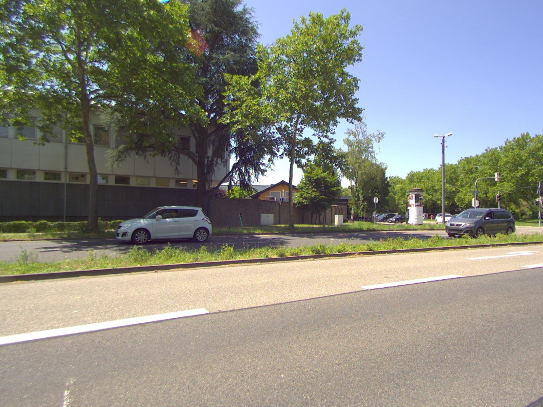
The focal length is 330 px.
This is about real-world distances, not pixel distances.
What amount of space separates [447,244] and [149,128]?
48.8 ft

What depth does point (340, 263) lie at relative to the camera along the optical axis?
865 cm

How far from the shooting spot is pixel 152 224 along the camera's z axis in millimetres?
13224

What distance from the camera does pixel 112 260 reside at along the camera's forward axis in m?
7.93

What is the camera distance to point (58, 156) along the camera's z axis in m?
23.2

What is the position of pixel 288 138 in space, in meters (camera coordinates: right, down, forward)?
(1.02, -3.85, 20.48)

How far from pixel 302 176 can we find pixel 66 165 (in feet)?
76.3

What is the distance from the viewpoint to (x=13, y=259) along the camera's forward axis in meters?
7.55

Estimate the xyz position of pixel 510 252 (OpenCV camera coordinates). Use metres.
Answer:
(8.27, 1.62, 11.55)

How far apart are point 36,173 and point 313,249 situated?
21893 millimetres

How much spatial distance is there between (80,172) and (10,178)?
4062 mm

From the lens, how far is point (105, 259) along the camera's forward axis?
7968mm

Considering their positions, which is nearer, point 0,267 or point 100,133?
point 0,267

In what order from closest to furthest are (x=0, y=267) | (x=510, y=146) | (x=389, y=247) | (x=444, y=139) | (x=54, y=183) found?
(x=0, y=267) → (x=389, y=247) → (x=54, y=183) → (x=444, y=139) → (x=510, y=146)

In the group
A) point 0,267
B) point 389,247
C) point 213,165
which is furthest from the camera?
point 213,165

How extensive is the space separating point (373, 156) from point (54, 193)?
3288 cm

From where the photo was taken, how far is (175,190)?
27.6m

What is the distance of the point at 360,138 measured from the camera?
43103mm

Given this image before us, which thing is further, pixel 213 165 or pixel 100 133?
pixel 213 165

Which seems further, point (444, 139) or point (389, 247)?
point (444, 139)

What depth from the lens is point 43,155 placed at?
74.7ft

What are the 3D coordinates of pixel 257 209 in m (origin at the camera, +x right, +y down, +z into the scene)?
(-1.35, 0.52, 31.40)

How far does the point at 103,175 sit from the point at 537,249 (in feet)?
95.7
